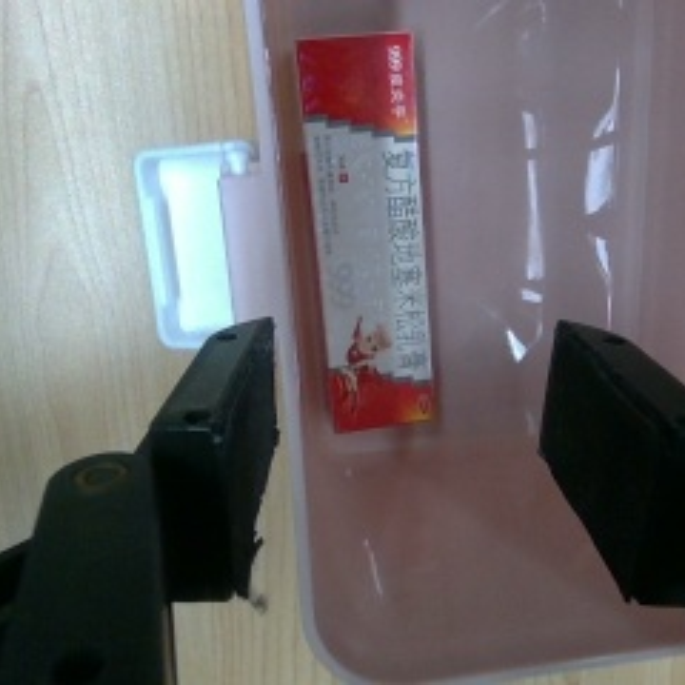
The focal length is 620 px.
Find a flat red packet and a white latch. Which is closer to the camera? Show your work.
Flat red packet: pixel (369, 229), depth ≈ 22.3 cm
White latch: pixel (189, 244), depth ≈ 14.1 cm
Comparison: 14.1 < 22.3
Answer: white latch
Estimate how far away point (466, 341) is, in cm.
26.2
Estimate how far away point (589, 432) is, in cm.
8.8
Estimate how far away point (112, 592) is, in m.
0.052
